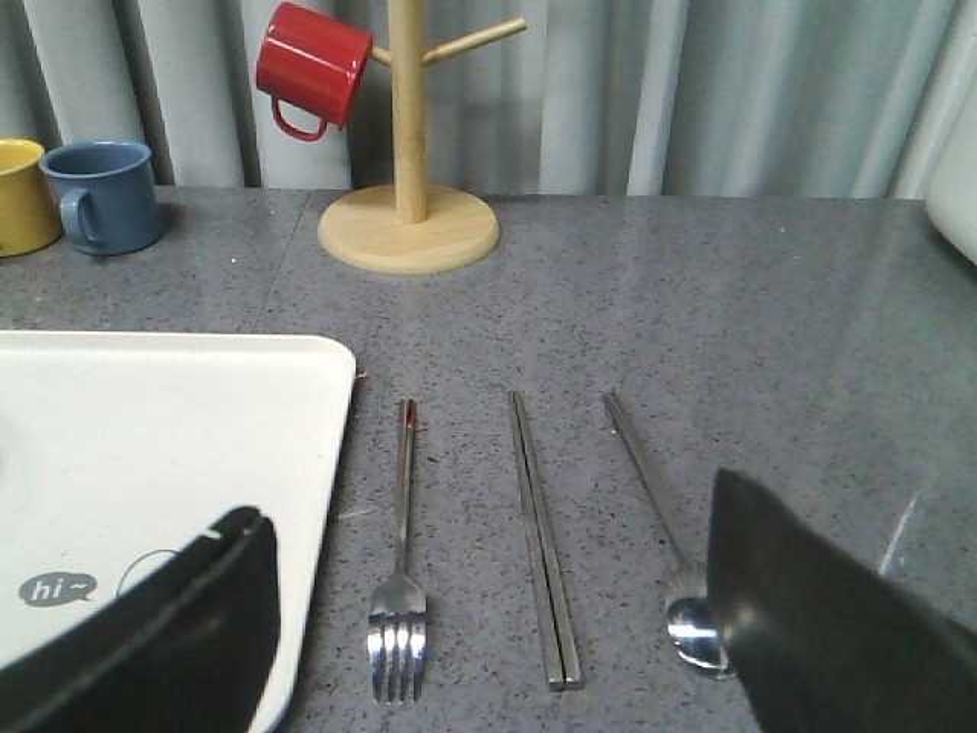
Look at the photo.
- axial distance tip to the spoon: 164 mm
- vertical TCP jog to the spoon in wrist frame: Down 156 mm
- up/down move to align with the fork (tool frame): Down 142 mm
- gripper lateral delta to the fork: Left 40 mm
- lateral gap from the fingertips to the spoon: Right 86 mm
